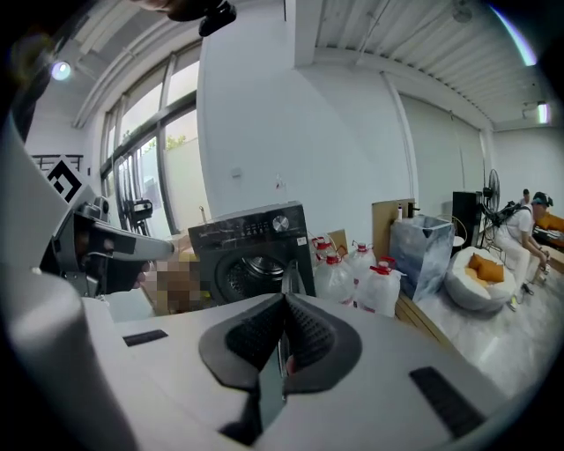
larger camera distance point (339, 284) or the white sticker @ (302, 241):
Point (339, 284)
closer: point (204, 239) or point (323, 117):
Point (204, 239)
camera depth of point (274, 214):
57.3 centimeters
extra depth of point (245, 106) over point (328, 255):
33.1 centimeters
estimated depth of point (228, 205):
137.4 centimeters
